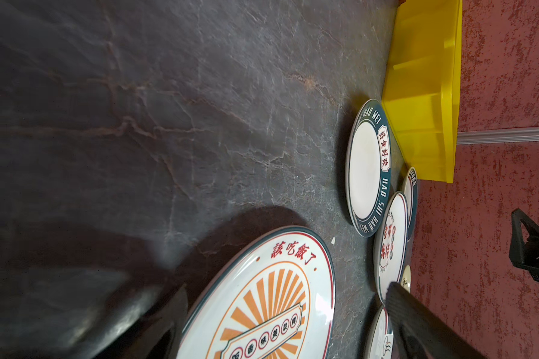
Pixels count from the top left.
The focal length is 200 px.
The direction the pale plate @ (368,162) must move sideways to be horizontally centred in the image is left.
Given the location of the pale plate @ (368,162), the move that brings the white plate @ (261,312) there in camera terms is 0.144 m to the right, 0.119 m up and 0.158 m forward.
